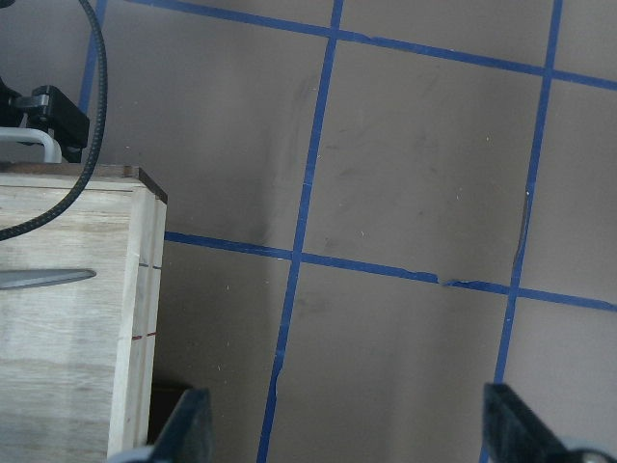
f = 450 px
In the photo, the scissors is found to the left of the gripper.
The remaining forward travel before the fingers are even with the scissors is 0.190 metres.
